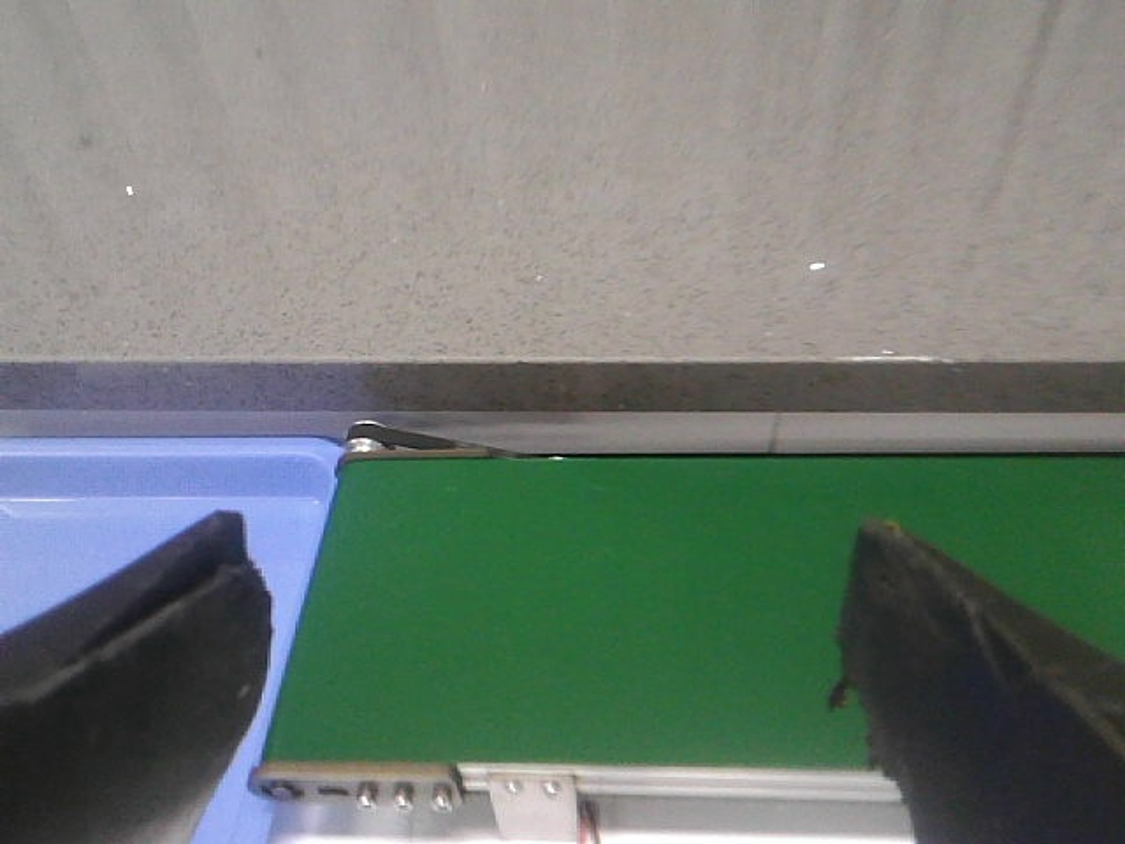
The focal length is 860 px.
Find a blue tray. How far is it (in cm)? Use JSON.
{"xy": [88, 505], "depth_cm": 51.3}
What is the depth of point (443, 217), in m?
0.559
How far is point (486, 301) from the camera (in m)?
0.491
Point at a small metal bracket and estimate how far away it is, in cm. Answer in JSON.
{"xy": [537, 807], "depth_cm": 34.2}
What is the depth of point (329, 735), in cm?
33.9
